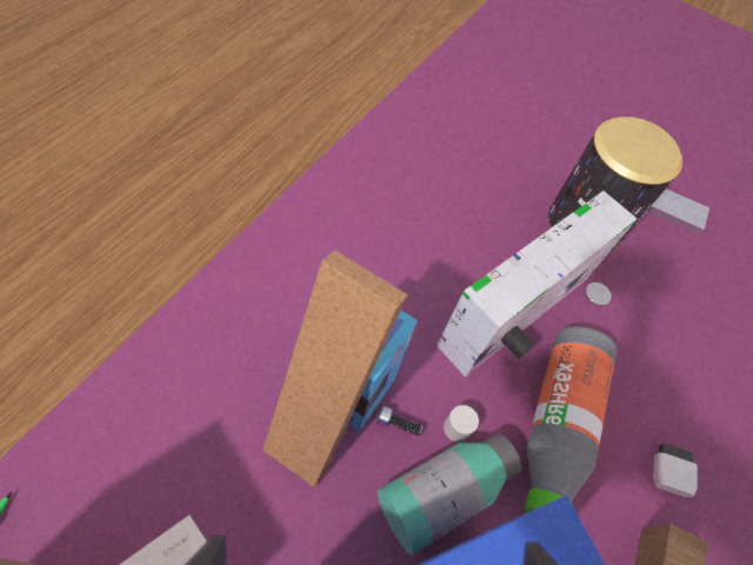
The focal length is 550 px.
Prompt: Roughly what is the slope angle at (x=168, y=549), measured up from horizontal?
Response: 11°

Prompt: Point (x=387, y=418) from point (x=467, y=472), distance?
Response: 72 mm

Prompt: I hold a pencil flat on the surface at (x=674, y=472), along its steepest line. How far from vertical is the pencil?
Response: 90°

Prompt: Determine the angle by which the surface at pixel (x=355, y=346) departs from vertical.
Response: 21°

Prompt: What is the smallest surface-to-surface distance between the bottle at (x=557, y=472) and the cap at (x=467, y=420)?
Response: 38 mm

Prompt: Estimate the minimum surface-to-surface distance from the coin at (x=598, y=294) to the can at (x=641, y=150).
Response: 29 mm

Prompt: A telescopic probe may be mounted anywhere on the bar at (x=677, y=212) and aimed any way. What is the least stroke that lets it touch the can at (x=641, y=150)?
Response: 31 mm

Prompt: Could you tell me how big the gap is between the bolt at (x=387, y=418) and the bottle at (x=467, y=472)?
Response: 22 mm

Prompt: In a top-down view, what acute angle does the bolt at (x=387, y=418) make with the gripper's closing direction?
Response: 20°

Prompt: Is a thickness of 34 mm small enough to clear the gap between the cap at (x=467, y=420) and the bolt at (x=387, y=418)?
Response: no

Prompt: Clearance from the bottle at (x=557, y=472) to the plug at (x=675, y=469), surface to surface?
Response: 54 mm

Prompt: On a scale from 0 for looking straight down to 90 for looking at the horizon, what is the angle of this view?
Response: 32°

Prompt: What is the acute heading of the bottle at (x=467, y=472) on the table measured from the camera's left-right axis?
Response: 29°

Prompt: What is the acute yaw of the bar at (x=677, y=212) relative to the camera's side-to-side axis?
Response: 28°

